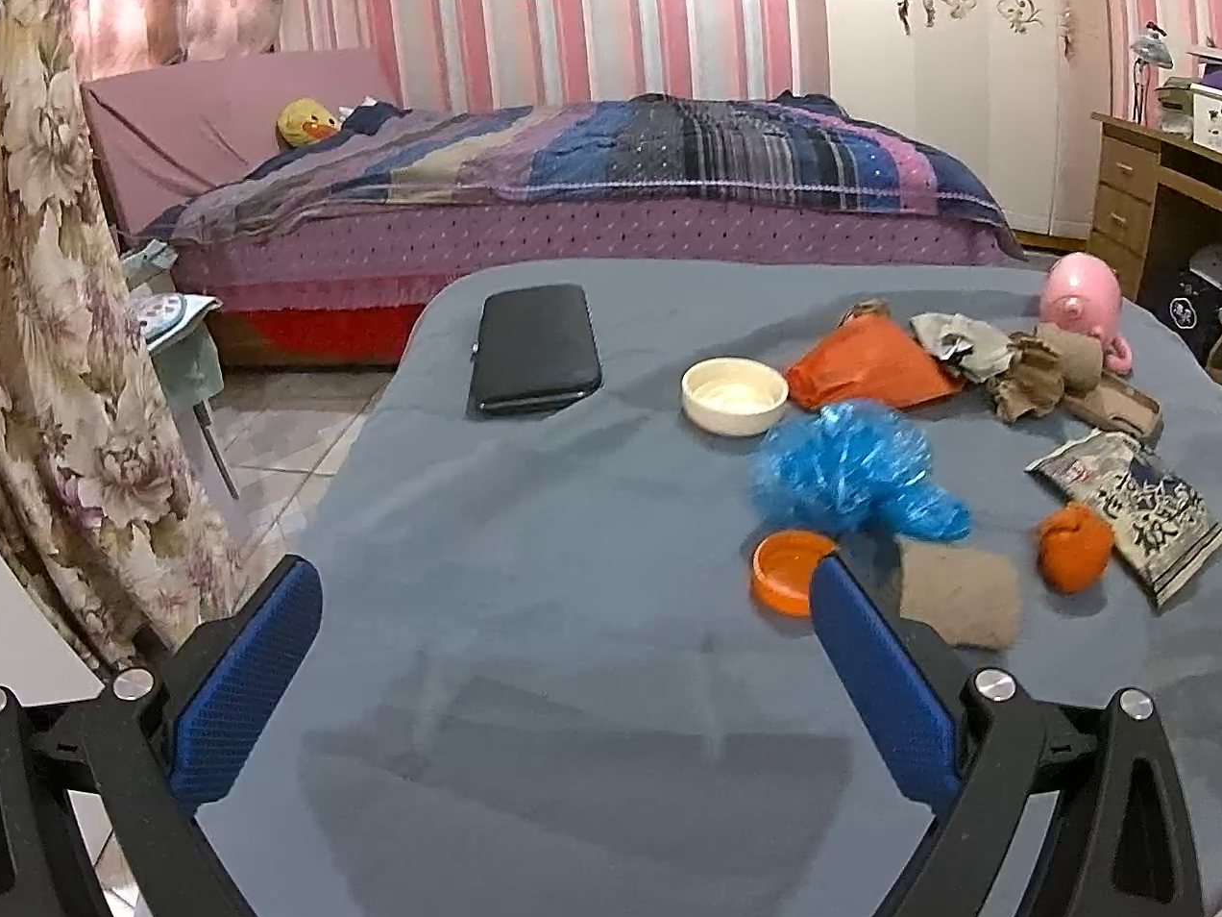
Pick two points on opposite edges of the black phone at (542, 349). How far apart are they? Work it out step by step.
Actual size ≈ 8.3 cm
Endpoints: (470, 359), (595, 342)
Apparent size = √((595 - 470)² + (359 - 342)²) = 126 px
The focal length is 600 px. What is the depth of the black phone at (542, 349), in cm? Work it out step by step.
Depth = focal length · actual size / apparent size = 600 · 8.3 / 126 = 39.5 cm
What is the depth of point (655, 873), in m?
0.13
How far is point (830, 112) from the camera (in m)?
1.85
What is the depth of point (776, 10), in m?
2.37
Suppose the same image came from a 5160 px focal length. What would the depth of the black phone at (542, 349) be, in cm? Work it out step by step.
Depth = focal length · actual size / apparent size = 5160 · 8.3 / 126 = 339.9 cm
